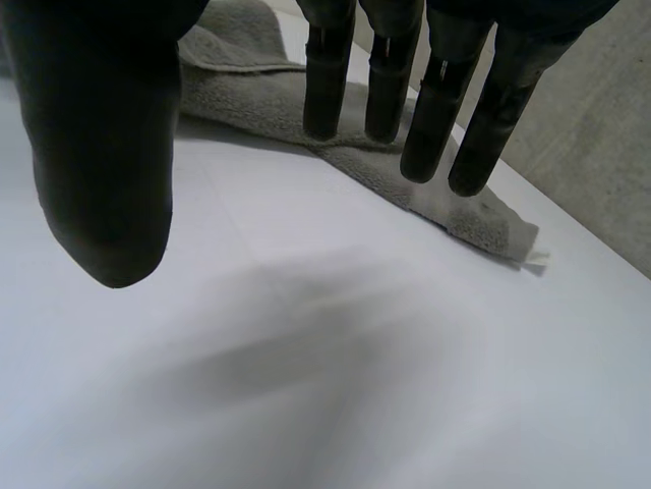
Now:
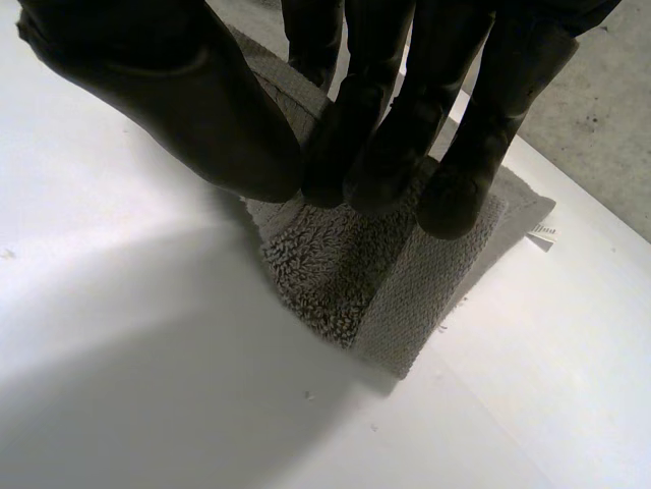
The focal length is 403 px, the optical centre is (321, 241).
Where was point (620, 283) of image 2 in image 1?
out of view
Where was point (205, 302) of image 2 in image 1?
out of view
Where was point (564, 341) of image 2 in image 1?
out of view
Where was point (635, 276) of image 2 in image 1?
out of view
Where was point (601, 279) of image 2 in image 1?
out of view
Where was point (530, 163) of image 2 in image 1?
[614, 280]
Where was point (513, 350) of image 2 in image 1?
out of view
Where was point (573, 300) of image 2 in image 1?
out of view
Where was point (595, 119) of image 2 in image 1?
out of view
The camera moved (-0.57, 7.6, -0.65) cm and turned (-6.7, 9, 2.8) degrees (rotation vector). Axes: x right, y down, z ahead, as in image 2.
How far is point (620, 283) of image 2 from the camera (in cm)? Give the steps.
In image 1: out of view, so can't triangulate
Estimated depth: about 35.2 cm
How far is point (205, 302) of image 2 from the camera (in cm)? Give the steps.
In image 1: out of view, so can't triangulate
Estimated depth: about 13.5 cm
